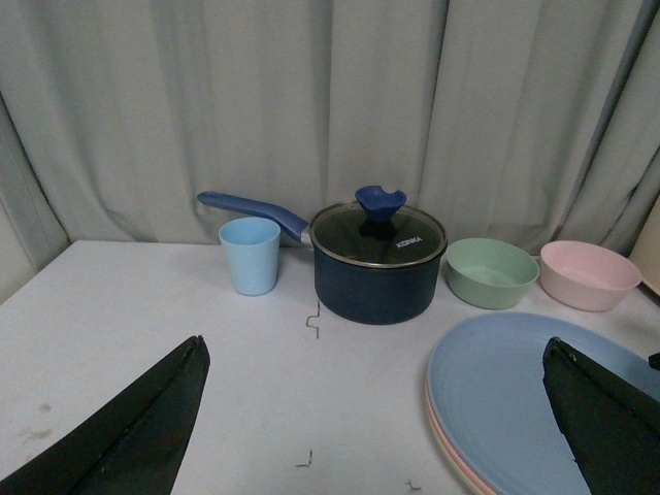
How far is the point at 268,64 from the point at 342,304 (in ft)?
0.97

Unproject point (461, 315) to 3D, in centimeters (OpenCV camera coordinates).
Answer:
(16.5, 7.7, 51.7)

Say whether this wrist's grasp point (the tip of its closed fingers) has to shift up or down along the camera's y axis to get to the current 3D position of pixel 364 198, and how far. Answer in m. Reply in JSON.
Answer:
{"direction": "up", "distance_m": 0.086}

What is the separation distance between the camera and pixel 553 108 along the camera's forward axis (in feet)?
1.67

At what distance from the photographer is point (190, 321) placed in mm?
498

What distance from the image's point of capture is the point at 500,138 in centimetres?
51.6

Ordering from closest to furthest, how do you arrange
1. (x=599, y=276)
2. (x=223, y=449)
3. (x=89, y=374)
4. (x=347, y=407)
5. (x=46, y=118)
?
1. (x=223, y=449)
2. (x=347, y=407)
3. (x=89, y=374)
4. (x=46, y=118)
5. (x=599, y=276)

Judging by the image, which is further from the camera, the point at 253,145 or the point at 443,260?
the point at 443,260

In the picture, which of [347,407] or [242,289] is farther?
[242,289]

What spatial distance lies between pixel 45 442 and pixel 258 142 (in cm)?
38.7

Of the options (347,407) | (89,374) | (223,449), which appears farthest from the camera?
(89,374)

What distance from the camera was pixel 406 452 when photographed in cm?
35.0

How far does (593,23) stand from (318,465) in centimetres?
54.0

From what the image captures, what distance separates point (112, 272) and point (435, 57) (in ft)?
1.67

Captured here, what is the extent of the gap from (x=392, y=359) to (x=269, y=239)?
0.650 feet

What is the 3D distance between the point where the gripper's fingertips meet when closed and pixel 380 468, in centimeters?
28.5

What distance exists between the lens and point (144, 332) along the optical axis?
18.92 inches

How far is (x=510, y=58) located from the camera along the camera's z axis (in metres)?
0.46

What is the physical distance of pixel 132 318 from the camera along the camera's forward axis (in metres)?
0.50

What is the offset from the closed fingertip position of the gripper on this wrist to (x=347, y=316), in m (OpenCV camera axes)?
(0.012, 0.054, 0.398)

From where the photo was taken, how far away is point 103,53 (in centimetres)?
47.7

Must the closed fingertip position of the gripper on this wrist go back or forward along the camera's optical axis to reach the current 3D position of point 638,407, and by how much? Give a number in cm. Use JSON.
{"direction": "back", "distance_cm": 2.7}

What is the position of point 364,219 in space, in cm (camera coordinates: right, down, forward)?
(4.4, -4.4, 52.7)

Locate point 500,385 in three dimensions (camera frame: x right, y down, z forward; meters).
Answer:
(0.169, 0.131, 0.406)

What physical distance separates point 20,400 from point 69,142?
12.61 inches

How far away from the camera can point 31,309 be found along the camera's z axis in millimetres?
510
